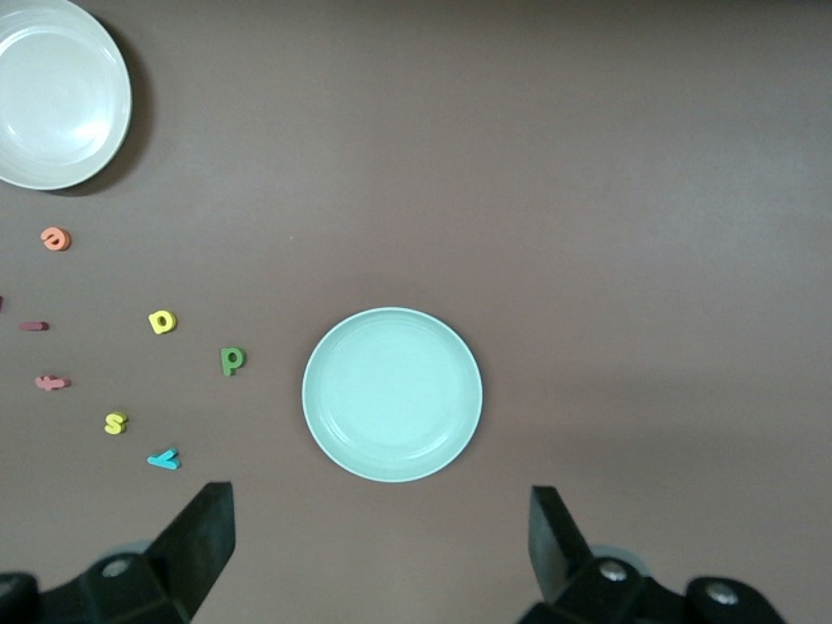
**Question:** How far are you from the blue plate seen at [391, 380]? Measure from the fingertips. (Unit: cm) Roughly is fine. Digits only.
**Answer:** 41

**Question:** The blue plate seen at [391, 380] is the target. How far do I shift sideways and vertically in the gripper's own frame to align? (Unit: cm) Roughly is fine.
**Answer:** left 2; down 6

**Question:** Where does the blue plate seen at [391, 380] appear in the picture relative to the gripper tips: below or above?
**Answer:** above

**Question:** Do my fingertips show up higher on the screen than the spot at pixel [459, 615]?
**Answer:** yes

